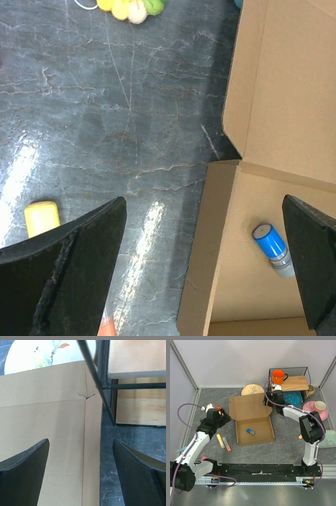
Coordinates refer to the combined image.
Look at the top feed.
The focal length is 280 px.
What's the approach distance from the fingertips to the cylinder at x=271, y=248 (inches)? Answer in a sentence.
In the gripper's forward direction, the gap from the tips to the cylinder at x=271, y=248 measures 1.9in.
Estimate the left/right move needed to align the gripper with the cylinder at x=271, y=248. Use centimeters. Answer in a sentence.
Measured left/right from the fingertips, the cylinder at x=271, y=248 sits 7.6cm right.
